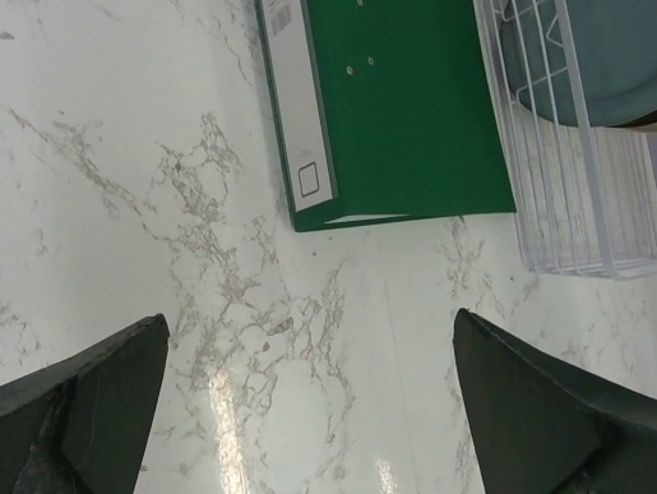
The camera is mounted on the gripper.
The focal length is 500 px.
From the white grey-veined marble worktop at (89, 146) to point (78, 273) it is 3.7 in.
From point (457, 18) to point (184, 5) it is 11.8 in.
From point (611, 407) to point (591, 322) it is 24.2 in.
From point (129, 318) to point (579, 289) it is 20.7 in.
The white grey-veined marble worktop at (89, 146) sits 14.3 in from the camera.
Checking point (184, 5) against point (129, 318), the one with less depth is point (129, 318).
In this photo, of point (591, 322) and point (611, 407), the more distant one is point (591, 322).
